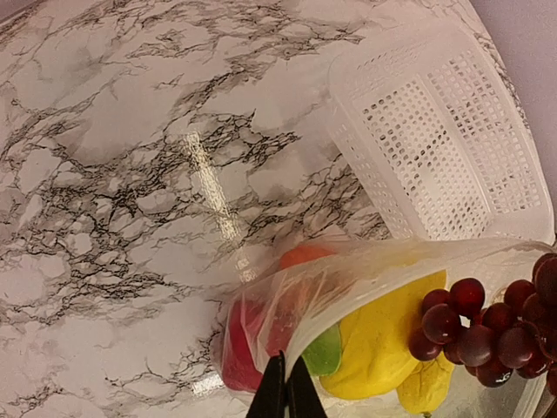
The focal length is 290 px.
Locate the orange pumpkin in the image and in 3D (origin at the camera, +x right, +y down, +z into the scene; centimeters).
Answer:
(300, 255), at (1.6, 3.9, 27.9)

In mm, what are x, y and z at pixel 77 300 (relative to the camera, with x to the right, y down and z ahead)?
(-209, 87, 238)

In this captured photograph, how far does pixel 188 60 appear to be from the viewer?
283 mm

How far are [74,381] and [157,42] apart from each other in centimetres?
39.0

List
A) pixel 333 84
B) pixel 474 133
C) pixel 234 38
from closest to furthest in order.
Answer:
pixel 234 38, pixel 333 84, pixel 474 133

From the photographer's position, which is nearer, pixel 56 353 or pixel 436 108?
pixel 56 353

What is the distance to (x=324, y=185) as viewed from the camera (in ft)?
1.044

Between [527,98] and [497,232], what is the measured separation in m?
0.370

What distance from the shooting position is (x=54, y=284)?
0.761 feet

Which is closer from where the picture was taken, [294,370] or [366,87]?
[294,370]

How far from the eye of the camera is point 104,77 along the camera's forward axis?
10.06 inches

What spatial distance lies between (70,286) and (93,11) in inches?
12.75

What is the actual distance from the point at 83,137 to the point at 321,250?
0.893ft

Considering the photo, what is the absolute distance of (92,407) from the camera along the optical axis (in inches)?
9.07

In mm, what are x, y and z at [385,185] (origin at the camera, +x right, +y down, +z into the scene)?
(119, -34, 333)

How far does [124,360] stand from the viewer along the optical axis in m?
0.248

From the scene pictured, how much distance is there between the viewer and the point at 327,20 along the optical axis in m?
0.336

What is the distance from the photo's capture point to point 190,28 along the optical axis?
28.5 centimetres
